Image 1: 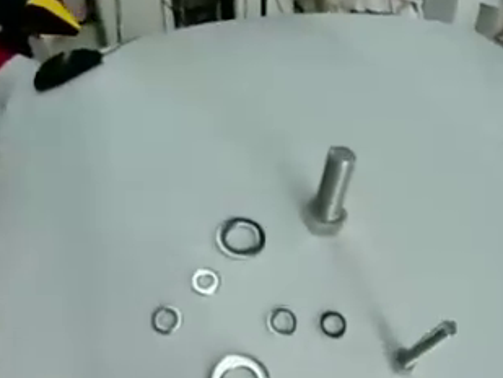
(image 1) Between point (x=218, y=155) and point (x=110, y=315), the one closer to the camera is point (x=110, y=315).
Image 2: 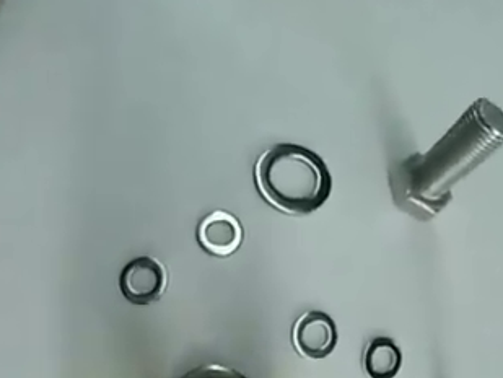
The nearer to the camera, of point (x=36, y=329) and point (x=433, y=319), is point (x=36, y=329).
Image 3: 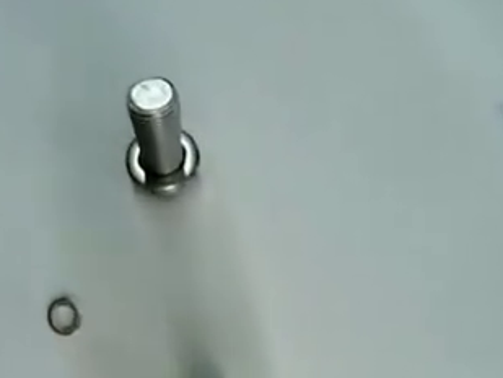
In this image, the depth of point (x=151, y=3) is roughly 23.2 centimetres.
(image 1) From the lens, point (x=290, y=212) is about 26.0 centimetres away.
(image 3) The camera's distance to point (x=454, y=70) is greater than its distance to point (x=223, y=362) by 11.9 centimetres.
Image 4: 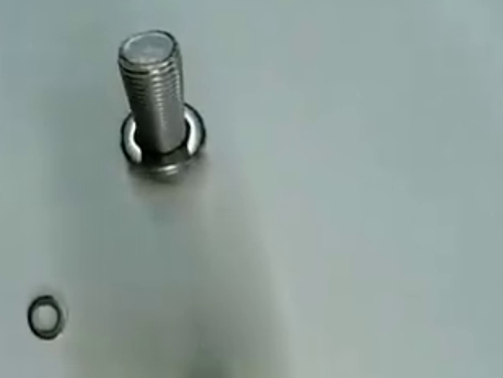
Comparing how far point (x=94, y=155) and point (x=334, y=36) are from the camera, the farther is point (x=334, y=36).
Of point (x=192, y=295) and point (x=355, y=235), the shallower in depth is point (x=192, y=295).
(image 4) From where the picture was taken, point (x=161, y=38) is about 9.6 centimetres away.
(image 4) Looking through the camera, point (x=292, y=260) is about 14.3 centimetres away.
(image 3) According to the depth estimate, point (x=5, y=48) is 20.2 centimetres from the camera.
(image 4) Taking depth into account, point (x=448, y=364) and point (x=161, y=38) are 18.3 centimetres apart.
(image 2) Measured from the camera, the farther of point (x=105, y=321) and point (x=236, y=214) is point (x=236, y=214).
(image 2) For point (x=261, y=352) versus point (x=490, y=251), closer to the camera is point (x=261, y=352).
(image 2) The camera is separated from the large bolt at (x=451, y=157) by 12.2 centimetres.
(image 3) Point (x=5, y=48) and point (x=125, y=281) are 20.9 centimetres apart.
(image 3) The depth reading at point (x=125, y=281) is 15.2 centimetres.
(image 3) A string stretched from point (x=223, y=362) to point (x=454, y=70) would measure 30.1 centimetres.
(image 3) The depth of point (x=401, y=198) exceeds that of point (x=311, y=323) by 3.7 centimetres.
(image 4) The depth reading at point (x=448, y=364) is 13.6 centimetres.
